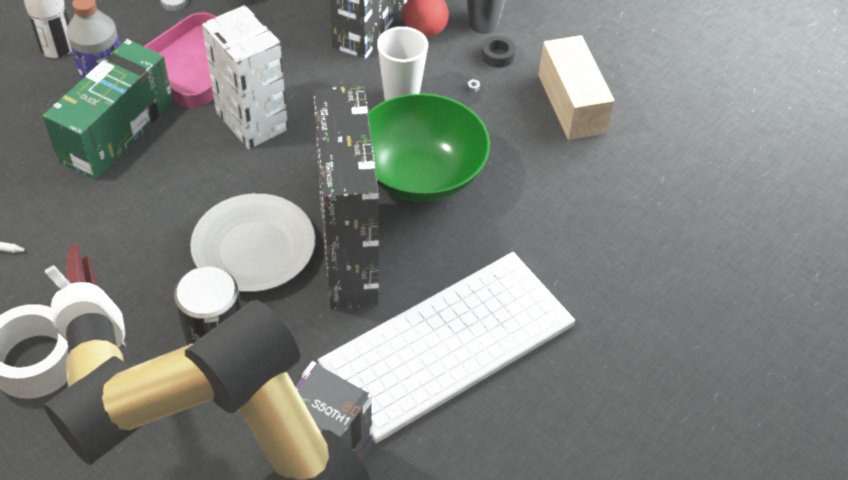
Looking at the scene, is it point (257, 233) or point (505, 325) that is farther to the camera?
point (257, 233)

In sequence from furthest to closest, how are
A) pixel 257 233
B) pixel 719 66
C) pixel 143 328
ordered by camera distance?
pixel 719 66
pixel 257 233
pixel 143 328

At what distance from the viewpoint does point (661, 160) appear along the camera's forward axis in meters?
1.605

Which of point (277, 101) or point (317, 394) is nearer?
point (317, 394)

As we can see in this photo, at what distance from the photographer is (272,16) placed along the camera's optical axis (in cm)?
176.6

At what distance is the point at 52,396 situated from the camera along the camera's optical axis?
1.340 metres

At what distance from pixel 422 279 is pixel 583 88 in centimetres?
37.5

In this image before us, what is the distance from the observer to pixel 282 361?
1.002 metres

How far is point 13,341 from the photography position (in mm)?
1376

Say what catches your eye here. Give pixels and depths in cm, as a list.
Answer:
- can (205, 301): 129.8 cm
- box (347, 196): 125.7 cm

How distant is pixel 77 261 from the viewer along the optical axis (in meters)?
1.206

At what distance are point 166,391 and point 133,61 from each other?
27.37 inches

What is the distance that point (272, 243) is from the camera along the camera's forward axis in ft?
4.876

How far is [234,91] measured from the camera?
1522mm

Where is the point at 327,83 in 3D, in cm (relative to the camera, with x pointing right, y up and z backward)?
(-14.5, 23.5, -167.9)

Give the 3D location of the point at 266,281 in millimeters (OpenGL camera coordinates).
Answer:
(-202, -53, -1437)

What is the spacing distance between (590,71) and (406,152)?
11.46 inches

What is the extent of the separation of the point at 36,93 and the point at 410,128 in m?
0.555
